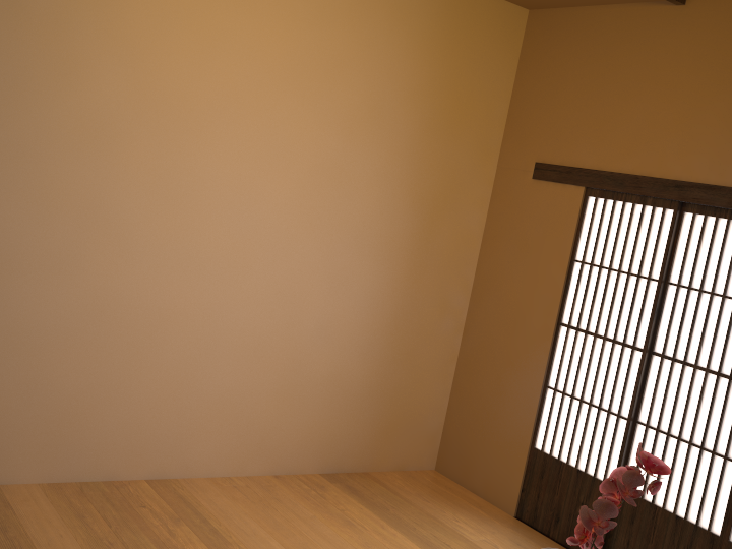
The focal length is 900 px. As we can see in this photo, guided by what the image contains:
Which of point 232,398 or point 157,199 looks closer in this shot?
point 157,199

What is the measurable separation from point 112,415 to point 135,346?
1.22ft

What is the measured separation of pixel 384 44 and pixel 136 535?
293 centimetres

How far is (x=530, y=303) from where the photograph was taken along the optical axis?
5414 millimetres

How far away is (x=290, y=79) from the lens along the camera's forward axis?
4899 millimetres

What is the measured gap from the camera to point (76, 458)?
4.66 meters

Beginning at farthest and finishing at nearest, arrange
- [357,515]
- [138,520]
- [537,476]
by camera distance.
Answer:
1. [537,476]
2. [357,515]
3. [138,520]

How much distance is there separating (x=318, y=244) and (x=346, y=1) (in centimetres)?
136

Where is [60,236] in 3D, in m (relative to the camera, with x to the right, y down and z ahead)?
(-1.46, -0.18, 4.41)

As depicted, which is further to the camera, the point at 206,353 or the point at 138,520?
the point at 206,353

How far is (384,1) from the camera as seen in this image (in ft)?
16.8

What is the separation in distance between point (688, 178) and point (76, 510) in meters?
3.42

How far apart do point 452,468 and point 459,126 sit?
7.20 feet

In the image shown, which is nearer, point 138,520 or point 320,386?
point 138,520

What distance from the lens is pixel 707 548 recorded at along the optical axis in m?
4.30

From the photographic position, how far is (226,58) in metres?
4.68

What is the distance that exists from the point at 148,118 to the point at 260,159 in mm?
641

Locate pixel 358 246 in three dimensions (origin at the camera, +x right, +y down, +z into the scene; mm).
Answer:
(-43, -165, 5337)

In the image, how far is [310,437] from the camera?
5.41m

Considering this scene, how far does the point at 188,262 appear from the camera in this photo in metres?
4.79

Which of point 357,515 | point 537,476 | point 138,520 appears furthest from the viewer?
point 537,476

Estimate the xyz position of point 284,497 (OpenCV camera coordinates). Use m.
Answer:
(-0.44, 1.22, 4.98)

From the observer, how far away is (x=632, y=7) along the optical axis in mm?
4983
